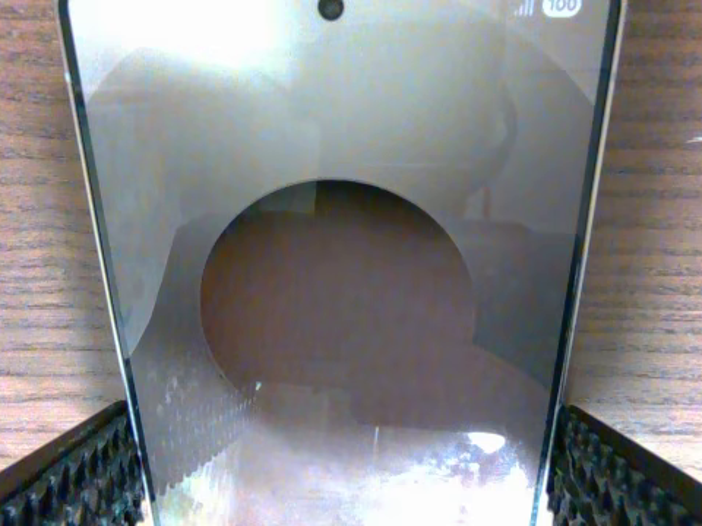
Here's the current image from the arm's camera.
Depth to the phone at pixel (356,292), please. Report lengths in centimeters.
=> 8.1 centimeters
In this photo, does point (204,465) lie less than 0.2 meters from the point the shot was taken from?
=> Yes
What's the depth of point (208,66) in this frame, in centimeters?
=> 6.7 centimeters
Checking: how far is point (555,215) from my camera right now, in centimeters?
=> 7.4 centimeters
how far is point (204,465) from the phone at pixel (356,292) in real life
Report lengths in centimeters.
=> 4.8 centimeters
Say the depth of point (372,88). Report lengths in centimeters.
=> 6.7 centimeters
